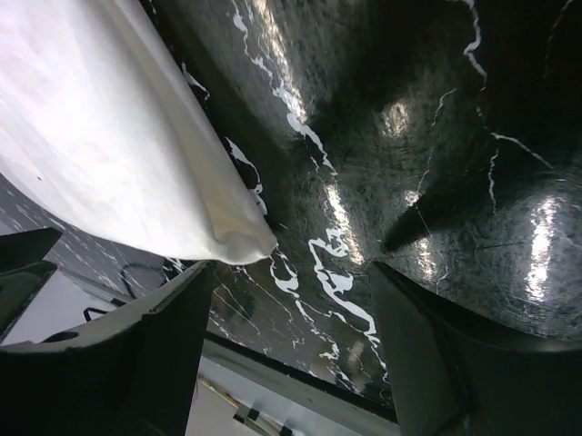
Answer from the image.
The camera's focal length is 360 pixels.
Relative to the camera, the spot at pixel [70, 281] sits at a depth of 31.4 inches.
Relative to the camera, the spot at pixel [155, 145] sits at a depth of 5.1 inches.
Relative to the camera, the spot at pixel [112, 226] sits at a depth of 8.5 inches.
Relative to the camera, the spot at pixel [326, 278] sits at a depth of 7.6 inches.
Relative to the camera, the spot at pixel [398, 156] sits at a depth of 4.3 inches.
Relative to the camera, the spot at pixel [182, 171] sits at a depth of 5.3 inches.
